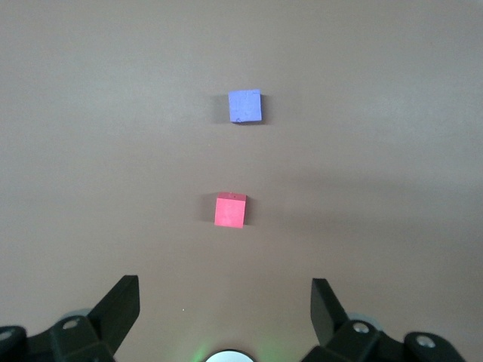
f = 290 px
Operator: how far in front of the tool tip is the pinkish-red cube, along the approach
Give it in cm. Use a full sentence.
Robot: The approach depth from the fingertips to the pinkish-red cube is about 44.2 centimetres.
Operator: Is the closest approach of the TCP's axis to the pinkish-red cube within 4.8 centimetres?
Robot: Yes
